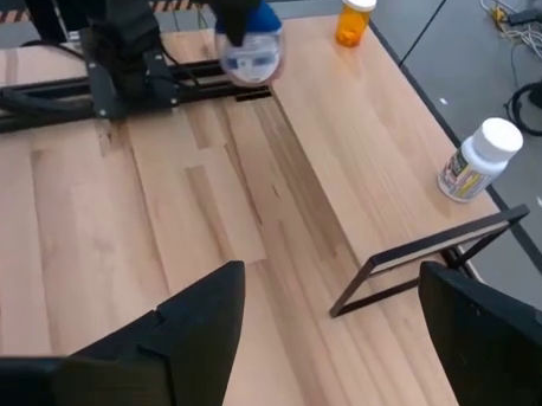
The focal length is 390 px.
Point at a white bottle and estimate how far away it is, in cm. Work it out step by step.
Position in the image: (477, 163)
Edges: (445, 193), (513, 126)
Apparent size = √((513 - 445)² + (193 - 126)²) = 95 px
Real size ≈ 10.0 cm
Depth = focal length × real size / apparent size = 390 × 10.0 / 95 = 41.1 cm
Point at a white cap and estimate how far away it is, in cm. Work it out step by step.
Position in the image: (498, 140)
Edges: (479, 127), (514, 153)
Apparent size = √((514 - 479)² + (153 - 127)²) = 44 px
Real size ≈ 4.2 cm
Depth = focal length × real size / apparent size = 390 × 4.2 / 44 = 37.2 cm
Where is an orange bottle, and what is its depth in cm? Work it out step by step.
Position in the image: (352, 36)
Edges: (340, 16), (368, 22)
Apparent size = √((368 - 340)² + (22 - 16)²) = 29 px
Real size ≈ 4.0 cm
Depth = focal length × real size / apparent size = 390 × 4.0 / 29 = 53.8 cm
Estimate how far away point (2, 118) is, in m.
0.556
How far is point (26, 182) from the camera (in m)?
0.530
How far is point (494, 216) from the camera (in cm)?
41.0
